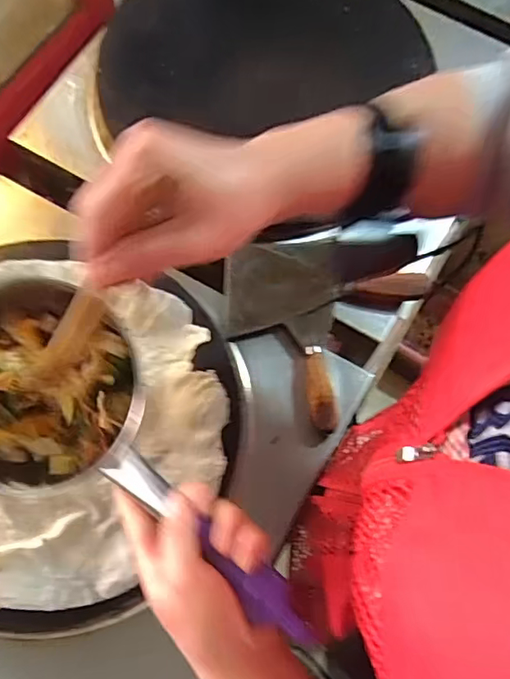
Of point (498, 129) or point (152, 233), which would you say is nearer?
point (152, 233)

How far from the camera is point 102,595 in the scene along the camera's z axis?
42.0 cm

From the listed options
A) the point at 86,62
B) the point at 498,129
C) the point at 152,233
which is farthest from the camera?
the point at 86,62

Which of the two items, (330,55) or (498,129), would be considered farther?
(330,55)

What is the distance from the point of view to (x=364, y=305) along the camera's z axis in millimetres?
584

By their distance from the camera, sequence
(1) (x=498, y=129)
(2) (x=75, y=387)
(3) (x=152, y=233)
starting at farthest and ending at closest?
(2) (x=75, y=387) > (1) (x=498, y=129) > (3) (x=152, y=233)

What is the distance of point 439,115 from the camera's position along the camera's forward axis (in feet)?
1.15

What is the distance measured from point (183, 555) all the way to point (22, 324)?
9.95 inches

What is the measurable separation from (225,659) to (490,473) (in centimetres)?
17.3

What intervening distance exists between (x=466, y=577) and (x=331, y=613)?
0.24 meters

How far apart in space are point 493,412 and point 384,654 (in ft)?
0.44

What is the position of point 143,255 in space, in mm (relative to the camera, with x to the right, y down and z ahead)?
(-61, -40, 294)

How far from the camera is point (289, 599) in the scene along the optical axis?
27.4 cm

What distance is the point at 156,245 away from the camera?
0.963 ft

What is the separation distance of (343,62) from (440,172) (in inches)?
18.41

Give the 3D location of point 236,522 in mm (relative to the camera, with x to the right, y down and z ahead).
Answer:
(-12, 115, 301)

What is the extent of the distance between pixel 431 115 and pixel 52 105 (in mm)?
497

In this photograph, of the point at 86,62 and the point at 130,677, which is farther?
the point at 86,62

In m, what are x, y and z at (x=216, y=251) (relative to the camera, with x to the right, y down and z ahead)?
(-0.023, -0.044, 0.308)

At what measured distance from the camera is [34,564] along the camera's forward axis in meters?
0.42

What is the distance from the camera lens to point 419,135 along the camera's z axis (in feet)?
1.13

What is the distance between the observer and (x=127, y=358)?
419mm

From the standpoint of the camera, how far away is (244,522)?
0.993ft
